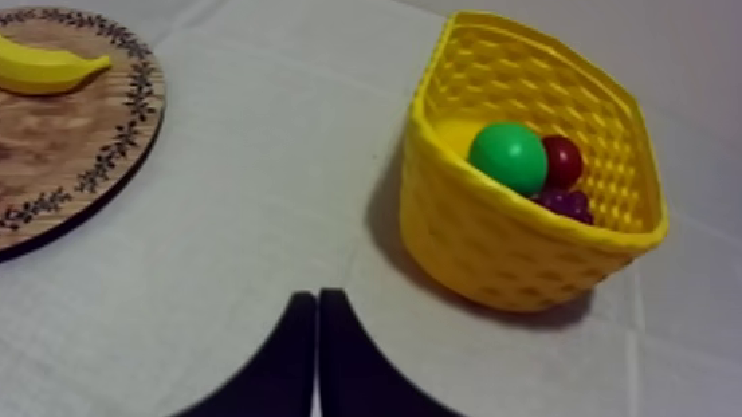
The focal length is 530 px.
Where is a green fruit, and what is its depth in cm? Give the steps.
Position in the image: (506, 153)
Endpoints: (480, 133), (545, 176)
Size in pixels = sqrt((545 - 480)^2 + (176 - 133)^2) = 78 px
Actual size: about 5.9 cm
Distance from the camera = focal length * actual size / size in pixels = 530 * 5.9 / 78 = 40.1 cm
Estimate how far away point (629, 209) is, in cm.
32.6
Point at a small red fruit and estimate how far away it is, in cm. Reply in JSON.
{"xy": [562, 153], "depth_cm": 40.1}
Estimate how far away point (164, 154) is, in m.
0.354
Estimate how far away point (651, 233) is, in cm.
25.7
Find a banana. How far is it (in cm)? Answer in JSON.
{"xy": [30, 71], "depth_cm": 34.9}
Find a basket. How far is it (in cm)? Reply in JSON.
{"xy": [518, 256], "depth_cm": 27.0}
